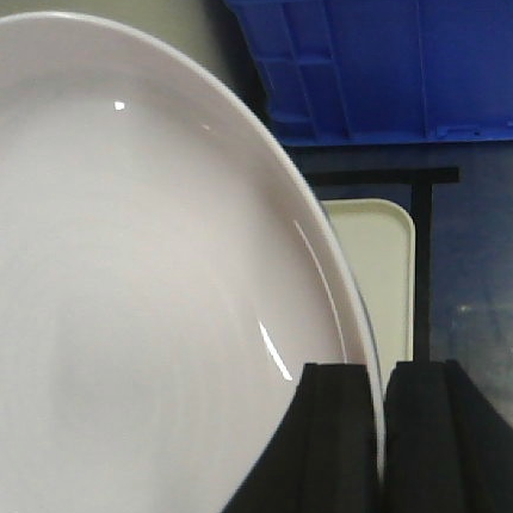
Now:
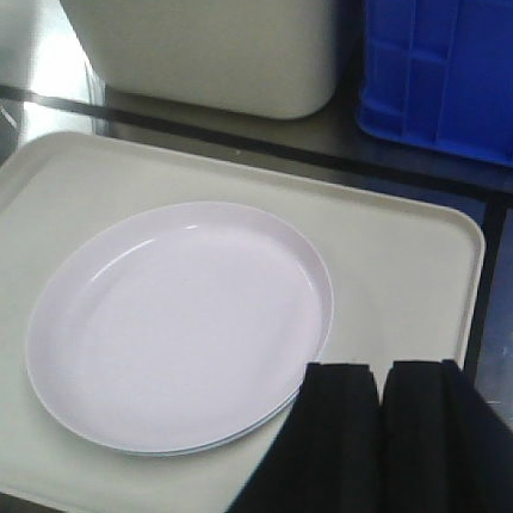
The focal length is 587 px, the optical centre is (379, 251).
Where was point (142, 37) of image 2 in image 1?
hidden
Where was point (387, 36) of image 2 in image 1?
[269, 50]
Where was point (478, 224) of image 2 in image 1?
[405, 207]
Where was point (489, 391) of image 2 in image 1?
hidden
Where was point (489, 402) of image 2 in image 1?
hidden
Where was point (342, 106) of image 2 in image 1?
hidden
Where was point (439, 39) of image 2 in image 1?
[318, 40]
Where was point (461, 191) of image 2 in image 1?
[385, 179]
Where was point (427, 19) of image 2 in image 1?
[300, 24]
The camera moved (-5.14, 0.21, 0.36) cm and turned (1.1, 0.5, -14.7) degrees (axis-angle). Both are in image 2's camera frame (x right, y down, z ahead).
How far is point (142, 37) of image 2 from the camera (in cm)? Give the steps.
Same point in image 1: hidden, so can't triangulate
Estimated depth ≈ 47.7 cm
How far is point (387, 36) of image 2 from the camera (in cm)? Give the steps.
Same point in image 1: (269, 50)
Lens distortion: small
With the camera's turn undone = (269, 50) rotated by (-1.1, -0.5, 14.7) degrees = (317, 40)
Parallax in x = 317 - 387 = -70 px
Pixels from centre = 317 - 379 = -62 px
Depth = (focal length · move right - pixels from centre · move ahead) / parallax = (587 · (-5.14) - (-62) · 0.36) / (-70) = (-3017.18 - (-22.32)) / (-70) = -2994.86 / (-70) = 42.8 cm
